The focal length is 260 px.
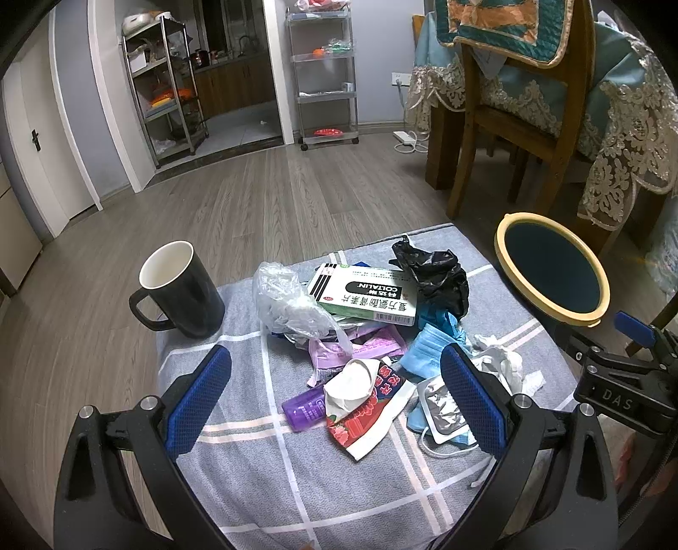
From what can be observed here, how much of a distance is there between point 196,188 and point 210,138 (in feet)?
3.94

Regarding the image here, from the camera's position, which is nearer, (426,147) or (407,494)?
(407,494)

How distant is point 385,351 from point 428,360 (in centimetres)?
4.9

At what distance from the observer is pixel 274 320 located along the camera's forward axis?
0.27 m

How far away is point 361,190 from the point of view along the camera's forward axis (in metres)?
1.00

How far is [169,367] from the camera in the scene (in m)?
0.29

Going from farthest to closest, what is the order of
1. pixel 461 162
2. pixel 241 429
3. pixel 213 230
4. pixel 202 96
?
pixel 202 96, pixel 213 230, pixel 461 162, pixel 241 429

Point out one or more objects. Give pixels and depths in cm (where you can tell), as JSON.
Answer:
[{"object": "purple bottle", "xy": [303, 408], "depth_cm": 23.2}, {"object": "box", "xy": [367, 294], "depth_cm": 29.1}, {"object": "red wrapper", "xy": [368, 413], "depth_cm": 22.5}, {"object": "clear bag", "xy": [284, 303]}, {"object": "mug", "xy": [180, 290], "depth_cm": 25.7}]

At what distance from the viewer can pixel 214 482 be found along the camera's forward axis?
19.1 cm

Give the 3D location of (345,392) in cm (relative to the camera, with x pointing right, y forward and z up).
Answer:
(0.9, 21.7, -10.3)

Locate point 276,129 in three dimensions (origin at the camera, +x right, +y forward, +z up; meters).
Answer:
(-0.477, 1.812, 1.184)

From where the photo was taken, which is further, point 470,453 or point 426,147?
point 426,147

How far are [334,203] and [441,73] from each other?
0.62 m

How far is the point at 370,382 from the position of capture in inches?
8.57

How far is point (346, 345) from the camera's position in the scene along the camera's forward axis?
10.62 inches

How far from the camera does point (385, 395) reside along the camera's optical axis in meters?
0.24

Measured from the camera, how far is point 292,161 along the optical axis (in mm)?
1273

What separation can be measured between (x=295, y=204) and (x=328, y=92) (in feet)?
2.57
